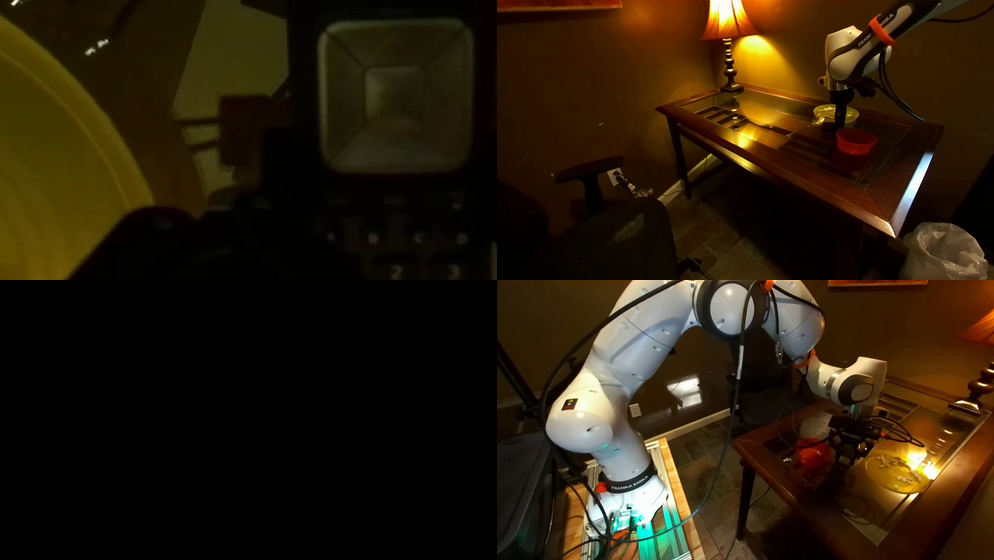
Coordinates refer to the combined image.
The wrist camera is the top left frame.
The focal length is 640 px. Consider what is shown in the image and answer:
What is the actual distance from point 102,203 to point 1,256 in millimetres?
34

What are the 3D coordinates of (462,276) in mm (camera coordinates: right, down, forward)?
(50, 31, 151)

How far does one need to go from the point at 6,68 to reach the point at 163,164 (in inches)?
1.88

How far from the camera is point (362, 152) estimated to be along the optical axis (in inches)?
5.67

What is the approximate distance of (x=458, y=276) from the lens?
151 mm

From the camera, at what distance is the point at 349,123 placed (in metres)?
0.143

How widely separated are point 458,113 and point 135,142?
0.264 ft

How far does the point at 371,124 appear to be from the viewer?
0.143 metres

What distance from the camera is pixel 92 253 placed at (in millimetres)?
111

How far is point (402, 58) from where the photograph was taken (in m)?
0.137

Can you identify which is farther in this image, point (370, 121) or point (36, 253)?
point (36, 253)

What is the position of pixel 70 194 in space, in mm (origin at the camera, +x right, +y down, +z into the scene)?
(-48, 15, 177)

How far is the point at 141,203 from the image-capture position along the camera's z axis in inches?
6.65

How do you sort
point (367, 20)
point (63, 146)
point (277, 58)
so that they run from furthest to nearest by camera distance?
point (277, 58), point (63, 146), point (367, 20)

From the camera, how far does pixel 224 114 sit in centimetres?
26.5

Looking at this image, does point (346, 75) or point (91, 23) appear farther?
point (91, 23)

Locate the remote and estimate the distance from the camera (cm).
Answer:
(396,99), 14.1 cm

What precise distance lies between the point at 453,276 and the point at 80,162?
0.323 feet
